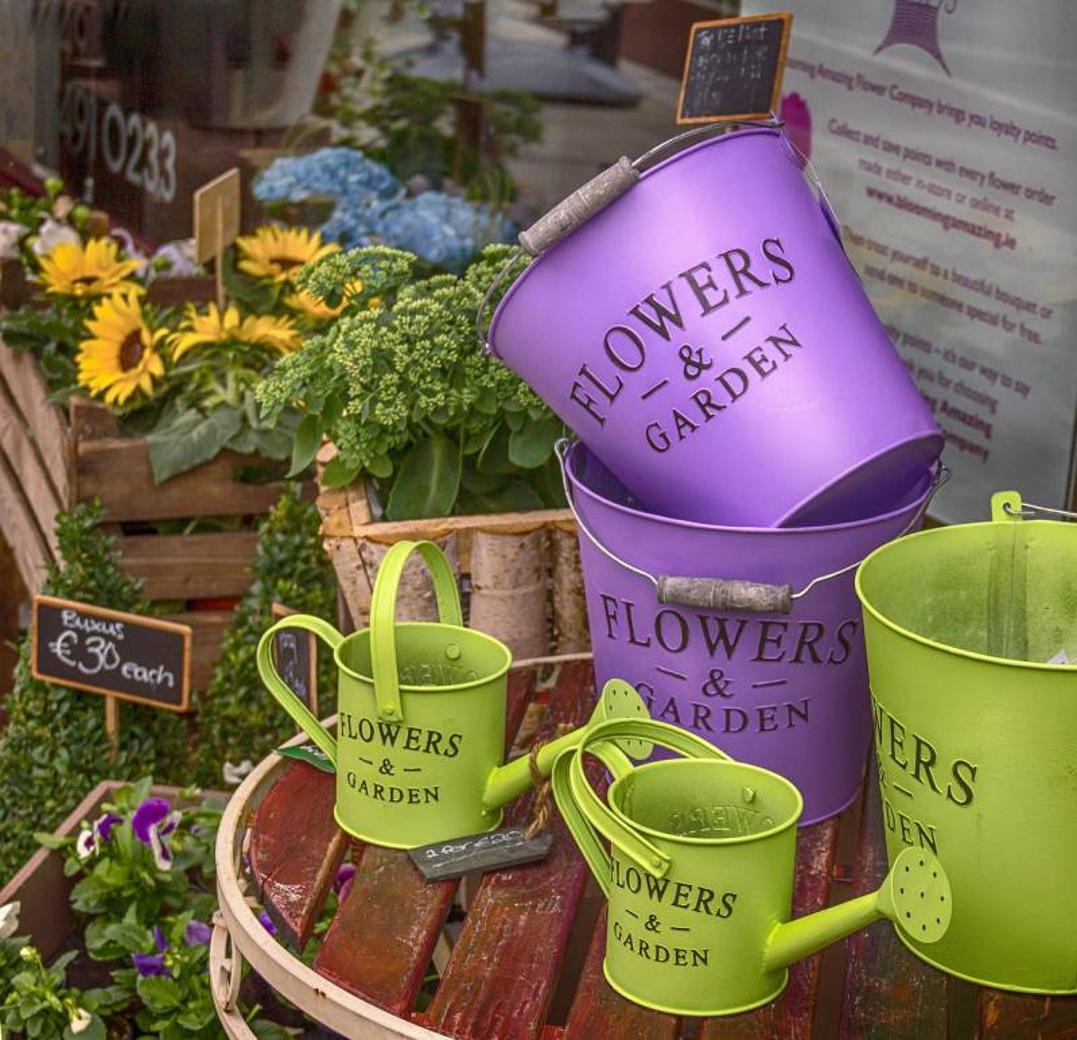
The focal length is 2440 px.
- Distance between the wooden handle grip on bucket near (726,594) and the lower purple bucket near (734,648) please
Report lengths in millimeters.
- The segment joining the wooden handle grip on bucket near (726,594) and the lower purple bucket near (734,648) has a length of 64 mm.
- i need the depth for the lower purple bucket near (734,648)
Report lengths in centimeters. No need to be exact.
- In camera coordinates, the lower purple bucket near (734,648) has a depth of 174 cm.
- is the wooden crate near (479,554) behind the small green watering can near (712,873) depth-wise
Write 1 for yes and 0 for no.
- 1
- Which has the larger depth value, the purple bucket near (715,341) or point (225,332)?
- Between the purple bucket near (715,341) and point (225,332), the greater distance from the camera belongs to point (225,332).
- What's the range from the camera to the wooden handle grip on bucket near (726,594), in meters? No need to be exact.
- The wooden handle grip on bucket near (726,594) sits 1.69 m from the camera.
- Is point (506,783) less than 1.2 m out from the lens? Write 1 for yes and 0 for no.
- 0
